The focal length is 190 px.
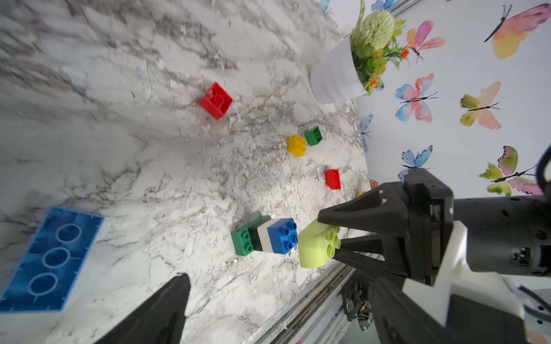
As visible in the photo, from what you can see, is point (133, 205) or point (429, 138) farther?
point (429, 138)

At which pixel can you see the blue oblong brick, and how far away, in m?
(50, 258), 0.137 m

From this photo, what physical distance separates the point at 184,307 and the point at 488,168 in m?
0.81

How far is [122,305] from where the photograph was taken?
0.17 m

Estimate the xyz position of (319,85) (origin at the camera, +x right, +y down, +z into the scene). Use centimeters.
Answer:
(10.3, -20.7, 47.3)

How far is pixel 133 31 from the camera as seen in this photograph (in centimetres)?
21.4

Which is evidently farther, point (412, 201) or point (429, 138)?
point (429, 138)

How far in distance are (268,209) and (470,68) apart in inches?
28.21

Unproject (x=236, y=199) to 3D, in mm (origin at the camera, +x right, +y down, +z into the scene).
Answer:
(-60, 33, 280)

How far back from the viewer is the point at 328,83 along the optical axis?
456mm

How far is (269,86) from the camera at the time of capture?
0.37m

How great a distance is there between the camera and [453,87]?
0.59m

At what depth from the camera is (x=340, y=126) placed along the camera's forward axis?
595 millimetres

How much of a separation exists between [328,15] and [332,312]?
0.82 meters

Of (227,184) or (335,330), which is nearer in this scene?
(227,184)

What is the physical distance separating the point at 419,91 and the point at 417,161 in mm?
222

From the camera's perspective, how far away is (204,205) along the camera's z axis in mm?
244

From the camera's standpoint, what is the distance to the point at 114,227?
178 millimetres
